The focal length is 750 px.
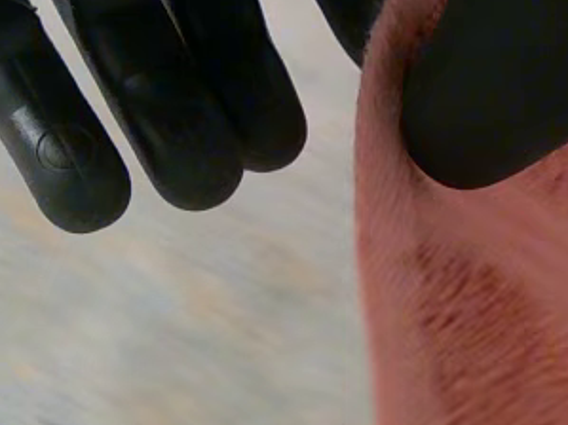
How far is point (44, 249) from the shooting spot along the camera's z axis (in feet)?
1.821

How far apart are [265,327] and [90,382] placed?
0.134 m

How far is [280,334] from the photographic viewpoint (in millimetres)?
510

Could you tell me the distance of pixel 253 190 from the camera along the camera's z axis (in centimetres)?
53.1

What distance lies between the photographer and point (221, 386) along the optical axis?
1.681 feet

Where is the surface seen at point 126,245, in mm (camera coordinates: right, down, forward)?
(-115, 24, 543)

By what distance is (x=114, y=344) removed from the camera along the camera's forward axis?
532 millimetres

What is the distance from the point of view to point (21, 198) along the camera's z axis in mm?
566

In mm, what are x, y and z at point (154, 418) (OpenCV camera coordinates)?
(-90, 144, 518)

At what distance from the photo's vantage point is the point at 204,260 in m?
0.529

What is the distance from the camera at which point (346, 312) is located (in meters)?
0.504

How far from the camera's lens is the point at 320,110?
0.531 m

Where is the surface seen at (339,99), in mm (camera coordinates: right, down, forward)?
(39, -80, 529)

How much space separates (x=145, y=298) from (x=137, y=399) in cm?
7.1
